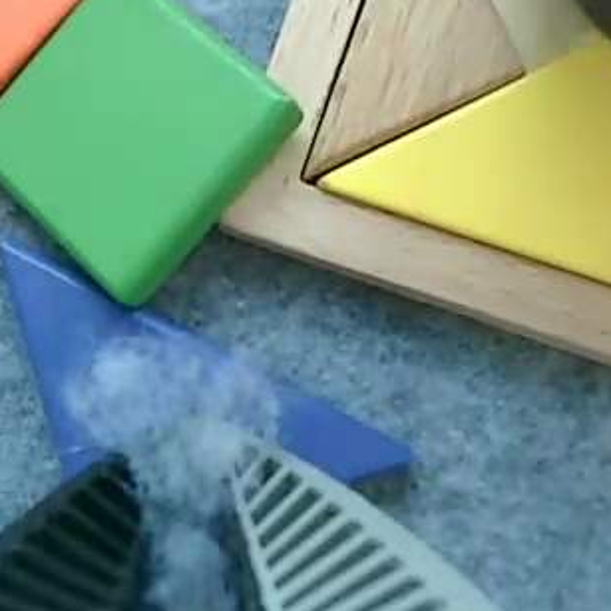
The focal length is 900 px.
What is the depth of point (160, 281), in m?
0.12
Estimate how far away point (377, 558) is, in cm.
9.4
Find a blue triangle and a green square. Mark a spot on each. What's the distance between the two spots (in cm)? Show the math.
Blue triangle: pixel (66, 317), depth ≈ 12.4 cm
Green square: pixel (138, 124), depth ≈ 11.9 cm
Gap across the image ≈ 2.8 cm
Depth gap = 12.4 − 11.9 = 0.5 cm
Distance = √(gap across the image² + depth gap²) = √(2.8² + 0.5²) = 2.8 cm
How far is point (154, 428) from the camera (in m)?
0.12
